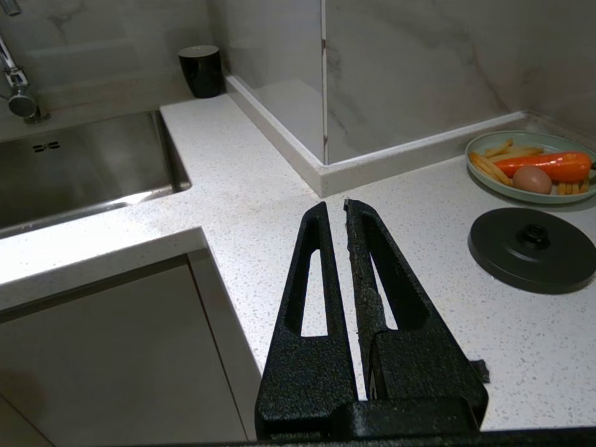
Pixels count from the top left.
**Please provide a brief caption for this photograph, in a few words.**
Robot gripper above a kitchen counter

**quick check: point <578, 354> or the green plate at <532, 195> closer to cam?**
point <578, 354>

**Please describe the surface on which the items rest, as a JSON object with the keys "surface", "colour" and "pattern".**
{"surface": "countertop", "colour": "white", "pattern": "speckled"}

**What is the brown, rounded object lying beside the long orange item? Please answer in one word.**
Egg

